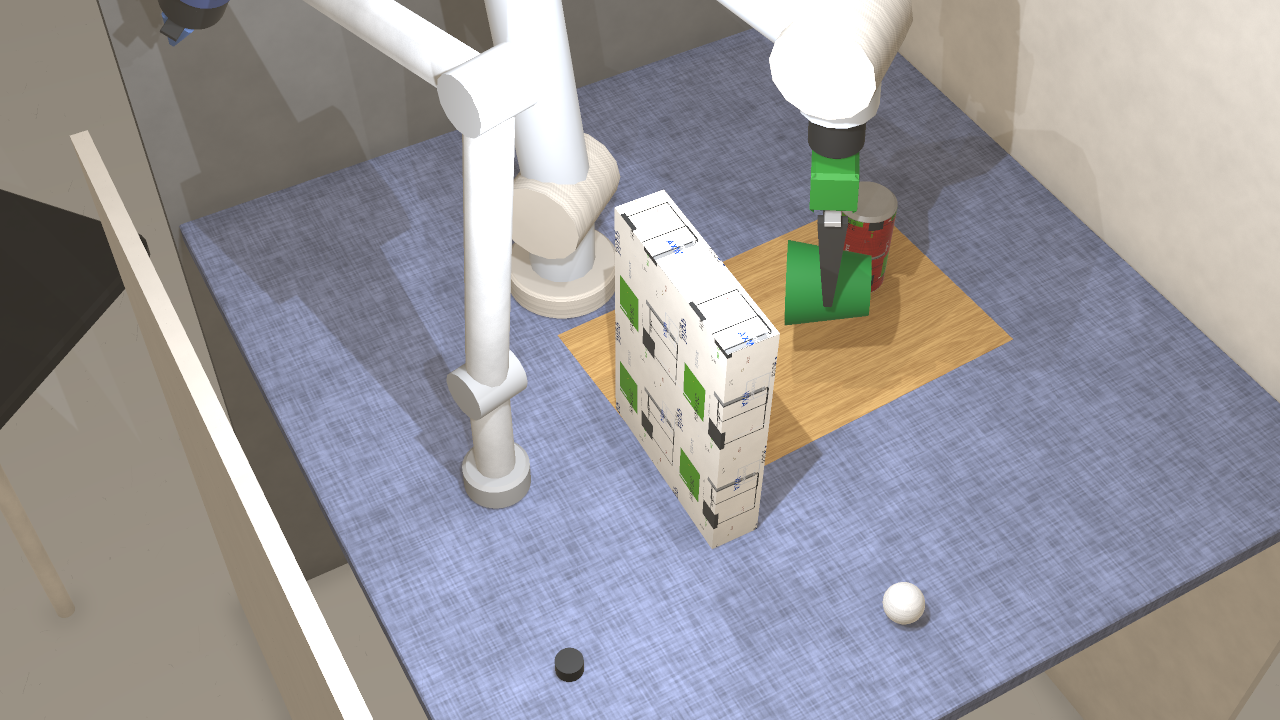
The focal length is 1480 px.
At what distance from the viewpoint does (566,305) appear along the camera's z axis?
165.8cm

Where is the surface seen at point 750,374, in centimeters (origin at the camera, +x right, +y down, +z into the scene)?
(9.6, 1.3, 129.2)

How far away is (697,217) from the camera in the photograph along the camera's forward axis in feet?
5.872

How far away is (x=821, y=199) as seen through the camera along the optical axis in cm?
139.0

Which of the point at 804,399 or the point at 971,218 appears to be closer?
the point at 804,399

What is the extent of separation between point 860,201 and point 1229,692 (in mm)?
824

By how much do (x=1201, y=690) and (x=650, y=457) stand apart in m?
0.886

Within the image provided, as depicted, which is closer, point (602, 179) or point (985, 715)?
point (602, 179)

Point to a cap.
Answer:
[569,664]

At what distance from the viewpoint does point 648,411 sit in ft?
4.913

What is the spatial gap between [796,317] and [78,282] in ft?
3.890

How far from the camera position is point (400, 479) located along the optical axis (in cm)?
152.9

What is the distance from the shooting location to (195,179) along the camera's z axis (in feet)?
5.710

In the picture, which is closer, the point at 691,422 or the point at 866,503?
the point at 691,422

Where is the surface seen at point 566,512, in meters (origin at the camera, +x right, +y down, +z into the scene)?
(-0.074, 0.154, 1.503)

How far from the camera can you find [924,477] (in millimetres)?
1536

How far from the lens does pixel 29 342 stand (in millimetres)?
2101

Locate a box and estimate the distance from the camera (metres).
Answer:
[692,366], 1.339 metres

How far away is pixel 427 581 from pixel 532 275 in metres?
0.394
